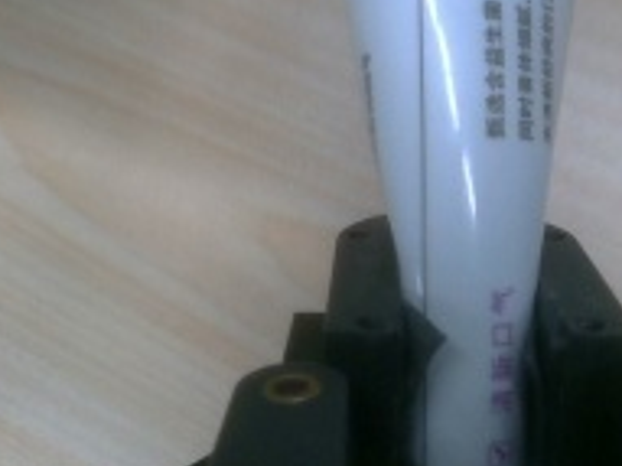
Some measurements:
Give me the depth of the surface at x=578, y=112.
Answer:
Depth: 148mm.
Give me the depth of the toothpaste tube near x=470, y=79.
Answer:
Depth: 77mm.
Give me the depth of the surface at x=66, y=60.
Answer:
Depth: 167mm.
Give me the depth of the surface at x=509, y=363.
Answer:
Depth: 82mm.
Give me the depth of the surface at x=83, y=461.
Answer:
Depth: 165mm.
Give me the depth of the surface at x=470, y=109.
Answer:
Depth: 78mm.
